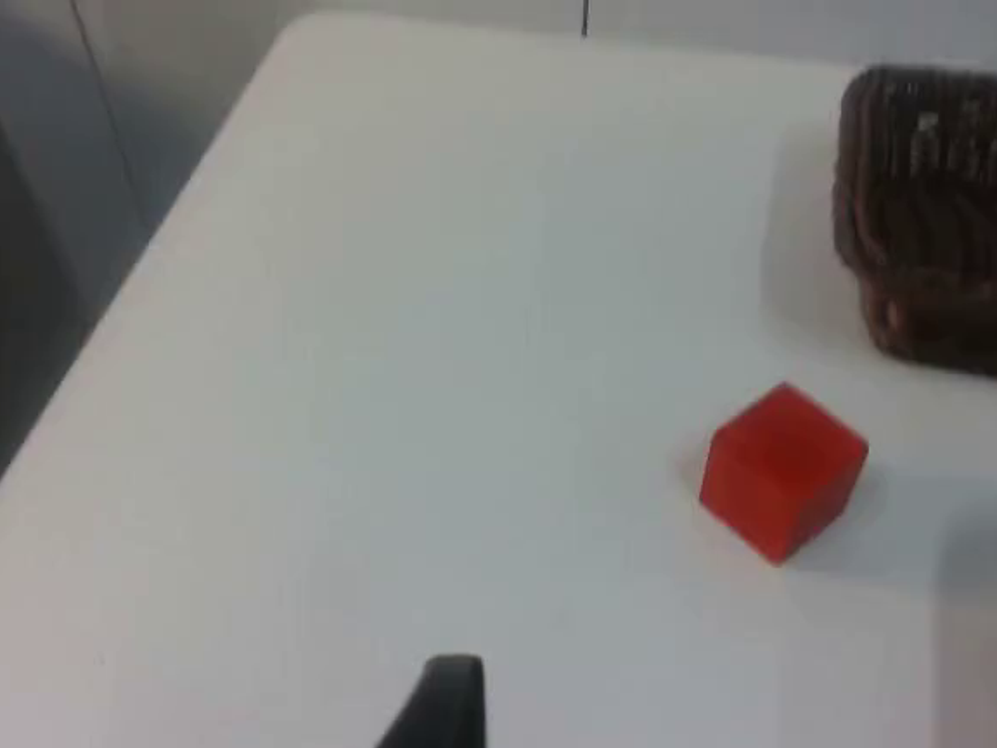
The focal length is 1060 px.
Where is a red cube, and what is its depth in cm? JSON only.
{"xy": [784, 471], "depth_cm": 45.2}
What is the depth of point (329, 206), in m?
0.64
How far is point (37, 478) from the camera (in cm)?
50.3
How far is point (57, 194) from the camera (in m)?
0.98
